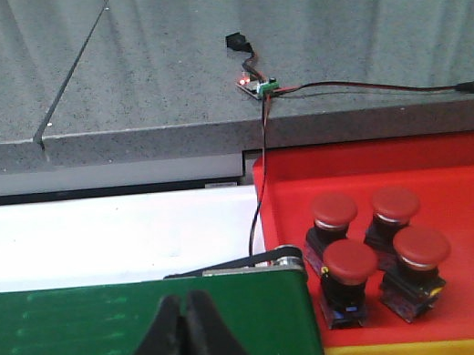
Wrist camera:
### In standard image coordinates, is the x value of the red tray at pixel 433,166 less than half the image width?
No

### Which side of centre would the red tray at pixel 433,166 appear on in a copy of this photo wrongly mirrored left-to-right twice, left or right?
Right

